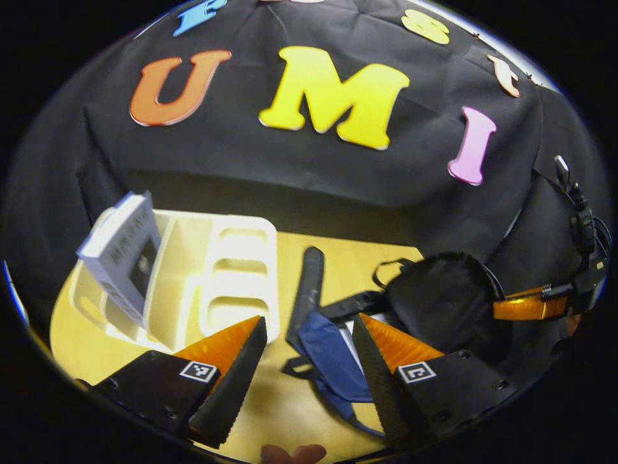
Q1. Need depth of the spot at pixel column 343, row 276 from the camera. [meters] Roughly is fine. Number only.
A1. 0.55

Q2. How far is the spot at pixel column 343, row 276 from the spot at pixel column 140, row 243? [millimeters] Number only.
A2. 482

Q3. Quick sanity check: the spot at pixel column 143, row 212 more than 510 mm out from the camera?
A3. nope

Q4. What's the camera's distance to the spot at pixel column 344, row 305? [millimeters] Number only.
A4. 403

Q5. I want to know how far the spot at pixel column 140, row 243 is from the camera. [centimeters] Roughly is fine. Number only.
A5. 23

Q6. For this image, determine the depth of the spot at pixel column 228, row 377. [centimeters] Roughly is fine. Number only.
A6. 6

